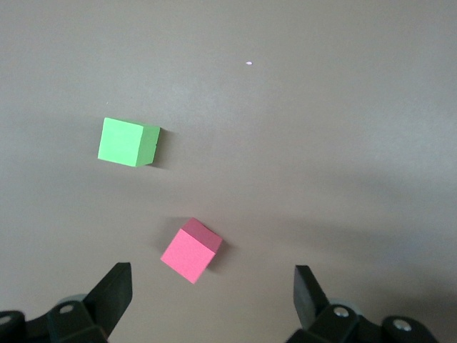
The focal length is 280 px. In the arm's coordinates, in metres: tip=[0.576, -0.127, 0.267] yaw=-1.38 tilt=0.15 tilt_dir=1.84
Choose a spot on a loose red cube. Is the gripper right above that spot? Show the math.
Loose red cube: at (191, 250)
Going straight down, the gripper lands at: (250, 197)
Gap right in the picture ≈ -0.080 m
Gap up in the picture ≈ -0.067 m
Picture right, in the arm's axes = (cos(yaw), sin(yaw)) = (cos(-1.38), sin(-1.38)) = (0.190, -0.982)
Picture up, in the arm's axes = (-sin(yaw), cos(yaw)) = (0.982, 0.190)
Move = gap right × picture right + gap up × picture up = -0.080 × (0.190, -0.982) + (-0.067) × (0.982, 0.190) = (-0.081, 0.066) m
Goal = tip + move = (0.576, -0.127) + (-0.081, 0.066) = (0.495, -0.061) m
Length of the move = √((-0.081)² + 0.066²) = 0.104 m
Lined up (within 0.02 m)? 0.104 ≥ 0.02, so no
